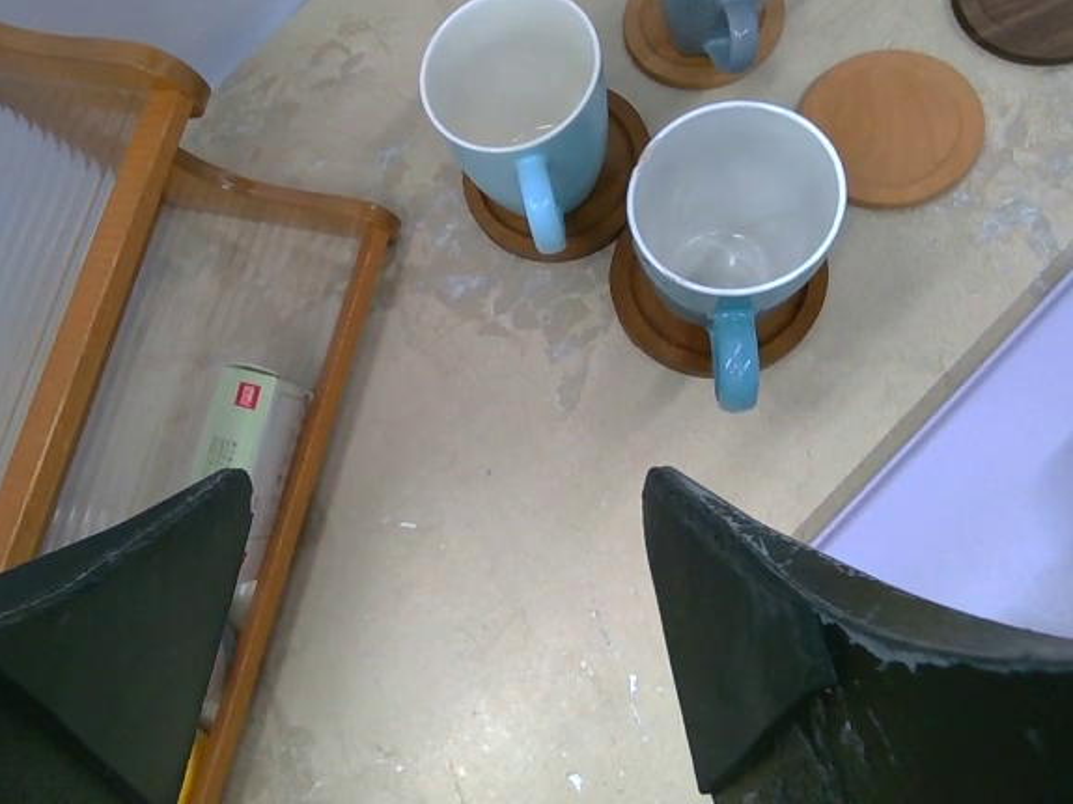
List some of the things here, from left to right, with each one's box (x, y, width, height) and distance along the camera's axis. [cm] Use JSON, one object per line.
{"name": "round wooden coaster", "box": [463, 91, 186, 172], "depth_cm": 40.1}
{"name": "round wooden coaster", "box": [610, 233, 219, 144], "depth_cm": 37.6}
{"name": "light blue mug", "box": [627, 101, 220, 311], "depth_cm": 35.4}
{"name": "round wooden coaster", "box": [801, 50, 184, 159], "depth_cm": 37.6}

